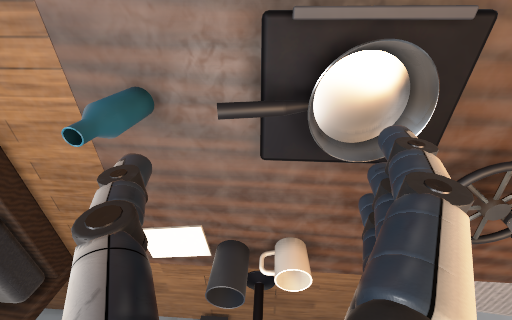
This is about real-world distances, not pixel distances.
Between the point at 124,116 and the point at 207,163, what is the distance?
0.587ft

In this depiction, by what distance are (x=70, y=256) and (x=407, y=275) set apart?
254.5 cm

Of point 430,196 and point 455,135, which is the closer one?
point 430,196

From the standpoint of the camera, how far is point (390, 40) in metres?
0.254

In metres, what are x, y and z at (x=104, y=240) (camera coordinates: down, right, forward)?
(0.027, -0.051, 0.075)

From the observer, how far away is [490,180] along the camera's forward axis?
43.6 cm

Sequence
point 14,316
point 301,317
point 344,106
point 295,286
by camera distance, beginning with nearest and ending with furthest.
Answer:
point 344,106
point 295,286
point 14,316
point 301,317

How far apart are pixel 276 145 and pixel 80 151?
4.821 feet

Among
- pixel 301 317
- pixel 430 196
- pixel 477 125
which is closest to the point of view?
pixel 430 196

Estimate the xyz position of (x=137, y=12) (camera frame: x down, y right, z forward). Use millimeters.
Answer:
(-220, -177, 328)

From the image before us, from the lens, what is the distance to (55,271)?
1730mm

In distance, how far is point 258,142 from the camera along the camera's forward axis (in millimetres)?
424

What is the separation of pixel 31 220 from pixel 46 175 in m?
0.379

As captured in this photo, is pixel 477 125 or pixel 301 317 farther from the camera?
pixel 301 317

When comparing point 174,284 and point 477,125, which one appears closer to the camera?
point 477,125

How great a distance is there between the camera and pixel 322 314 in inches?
83.61

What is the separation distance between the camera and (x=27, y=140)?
1328 millimetres

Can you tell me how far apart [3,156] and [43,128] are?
37.7 centimetres

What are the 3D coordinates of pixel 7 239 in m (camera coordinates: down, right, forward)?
(0.518, -1.620, 1.434)

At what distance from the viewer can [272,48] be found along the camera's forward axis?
1.004ft

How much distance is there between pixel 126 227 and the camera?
8.3cm

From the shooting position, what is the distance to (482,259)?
1.803 ft

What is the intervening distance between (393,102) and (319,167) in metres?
0.172
